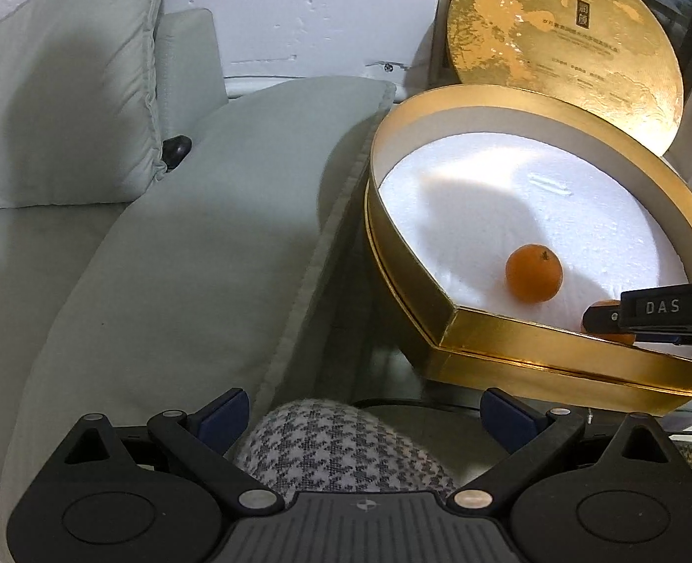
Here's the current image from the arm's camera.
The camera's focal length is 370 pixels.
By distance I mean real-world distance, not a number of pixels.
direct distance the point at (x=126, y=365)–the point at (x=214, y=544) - 24 centimetres
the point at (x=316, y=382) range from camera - 28 centimetres
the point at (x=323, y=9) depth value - 42 centimetres
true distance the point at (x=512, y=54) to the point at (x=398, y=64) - 17 centimetres
